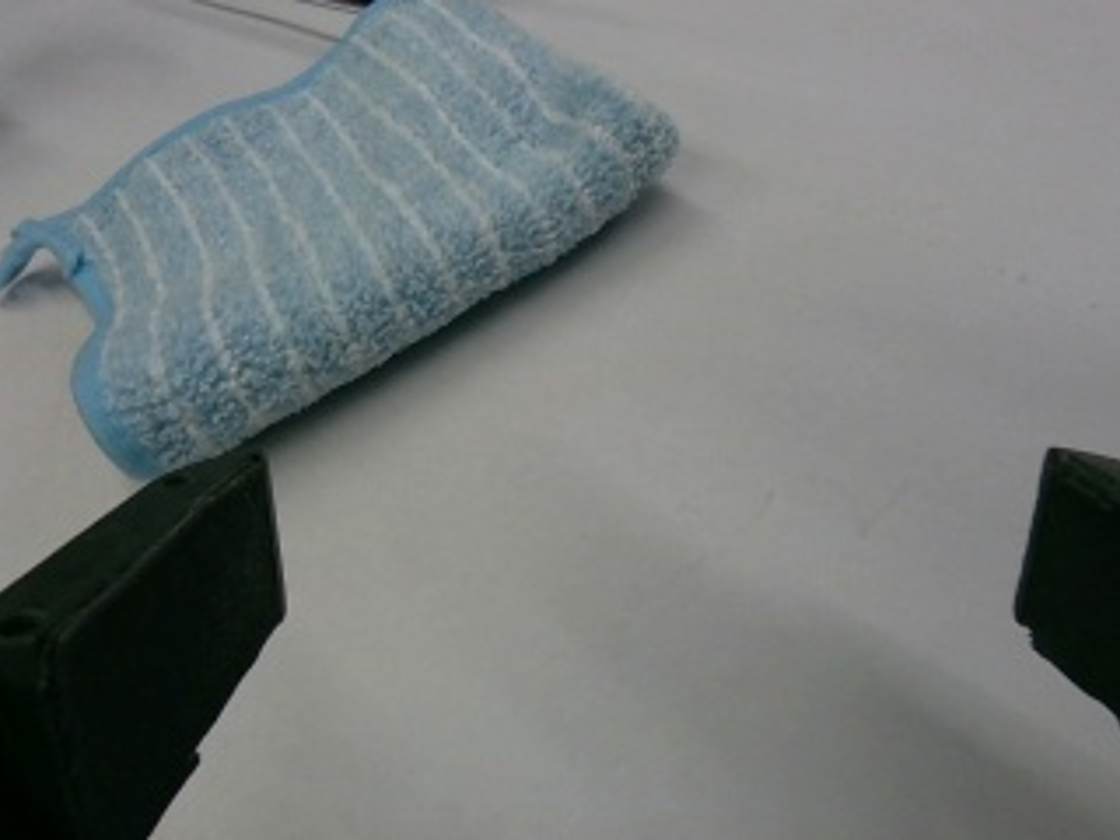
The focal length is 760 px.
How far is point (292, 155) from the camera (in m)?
0.237
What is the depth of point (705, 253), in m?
0.201
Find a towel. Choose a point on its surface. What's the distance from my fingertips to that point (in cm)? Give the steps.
Where the fingertips would meet: at (635, 478), depth: about 11.2 cm
Towel: at (372, 190), depth: about 20.8 cm
Ahead = object depth - fingertip depth = 20.8 - 11.2 = 9.6 cm
Right of the fingertips: about -6.4 cm
Down from the fingertips: about -7.2 cm
Straight-line distance = sqrt(ahead^2 + right^2 + down^2) = sqrt(9.6^2 + (-6.4)^2 + (-7.2)^2) = 13.6 cm
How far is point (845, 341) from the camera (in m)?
0.174
